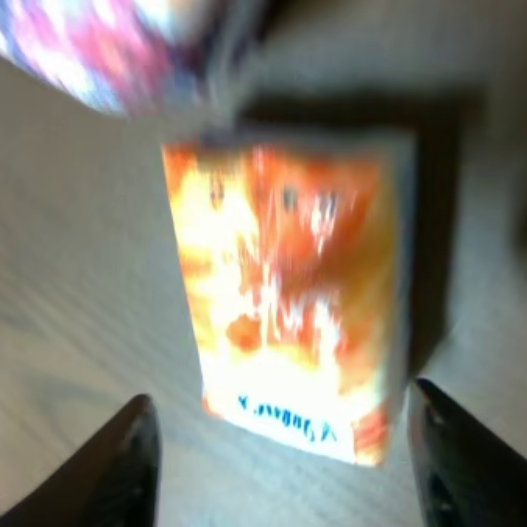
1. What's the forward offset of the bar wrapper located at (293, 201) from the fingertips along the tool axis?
17 millimeters
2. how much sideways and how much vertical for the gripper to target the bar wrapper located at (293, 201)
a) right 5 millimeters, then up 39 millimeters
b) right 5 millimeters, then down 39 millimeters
a)
